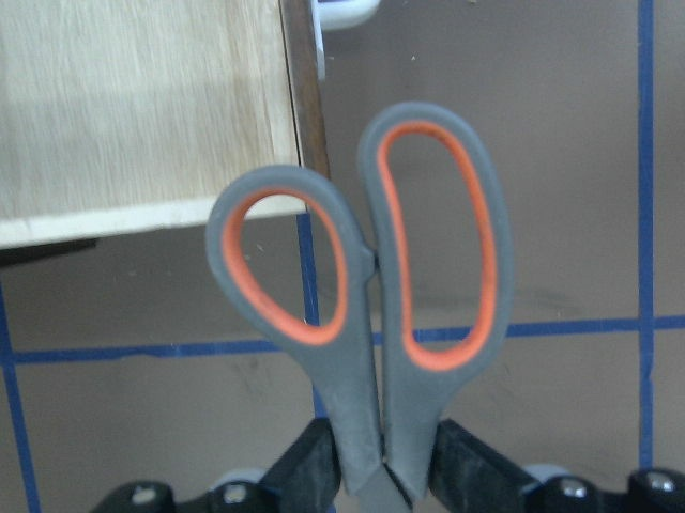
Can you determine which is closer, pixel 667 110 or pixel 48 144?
pixel 48 144

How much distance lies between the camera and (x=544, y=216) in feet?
1.136

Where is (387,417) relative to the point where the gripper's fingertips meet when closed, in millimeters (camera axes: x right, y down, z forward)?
(0, -15, -26)

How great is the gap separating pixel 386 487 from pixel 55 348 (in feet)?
1.092

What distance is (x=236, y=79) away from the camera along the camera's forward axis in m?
0.236

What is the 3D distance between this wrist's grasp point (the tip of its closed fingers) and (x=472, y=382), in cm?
22.2

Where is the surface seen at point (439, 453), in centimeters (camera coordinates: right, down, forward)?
(2.7, 5.4, 13.8)

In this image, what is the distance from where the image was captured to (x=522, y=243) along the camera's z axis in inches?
13.77

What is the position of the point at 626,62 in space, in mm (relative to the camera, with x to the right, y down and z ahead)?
(189, -131, 330)

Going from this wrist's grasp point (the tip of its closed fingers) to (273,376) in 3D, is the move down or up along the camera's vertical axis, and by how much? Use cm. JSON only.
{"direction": "down", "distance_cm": 3.1}

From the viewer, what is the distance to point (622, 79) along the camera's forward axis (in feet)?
1.088

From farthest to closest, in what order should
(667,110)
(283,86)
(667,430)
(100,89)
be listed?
(667,430), (667,110), (100,89), (283,86)

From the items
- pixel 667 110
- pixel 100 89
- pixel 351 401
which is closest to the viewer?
pixel 351 401

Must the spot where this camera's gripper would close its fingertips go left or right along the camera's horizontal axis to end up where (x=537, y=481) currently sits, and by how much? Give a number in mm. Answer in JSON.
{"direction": "right", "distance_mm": 29}

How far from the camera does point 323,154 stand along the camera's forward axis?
0.185m

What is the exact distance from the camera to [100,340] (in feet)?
1.228

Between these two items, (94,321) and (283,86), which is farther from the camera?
(94,321)

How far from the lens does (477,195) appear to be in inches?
9.12

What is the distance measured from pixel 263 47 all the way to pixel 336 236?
0.121 m

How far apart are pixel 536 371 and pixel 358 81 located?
0.243 meters

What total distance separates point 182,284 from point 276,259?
2.87 inches

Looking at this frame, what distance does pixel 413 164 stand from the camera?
13.61 inches

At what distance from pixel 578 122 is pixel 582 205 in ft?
0.186

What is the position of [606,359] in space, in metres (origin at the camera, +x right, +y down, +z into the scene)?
(0.189, 0.073, 0.358)

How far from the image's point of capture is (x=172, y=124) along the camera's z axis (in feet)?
0.777

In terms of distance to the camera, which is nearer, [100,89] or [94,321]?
[100,89]

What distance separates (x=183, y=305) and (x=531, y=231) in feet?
0.841
